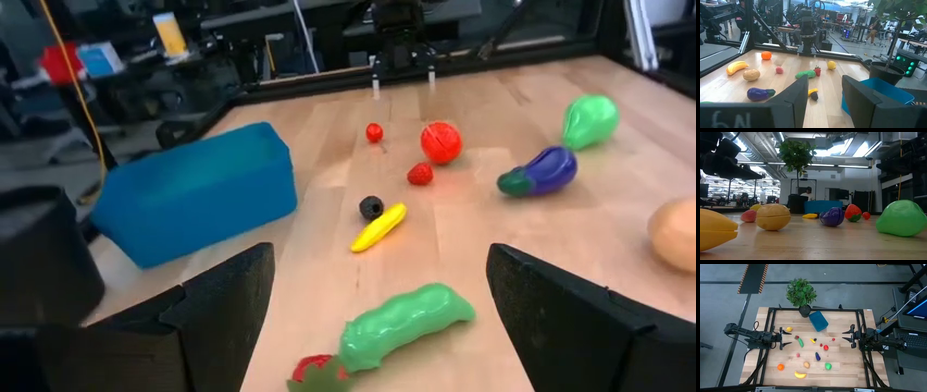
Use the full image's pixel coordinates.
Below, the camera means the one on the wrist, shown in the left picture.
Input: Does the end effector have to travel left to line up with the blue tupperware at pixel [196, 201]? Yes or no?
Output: yes
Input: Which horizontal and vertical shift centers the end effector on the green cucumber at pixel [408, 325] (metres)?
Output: 0.024 m right, then 0.087 m down
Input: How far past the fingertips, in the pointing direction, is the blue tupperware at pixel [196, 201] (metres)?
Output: about 0.209 m
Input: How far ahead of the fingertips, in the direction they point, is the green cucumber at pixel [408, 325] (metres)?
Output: about 0.076 m
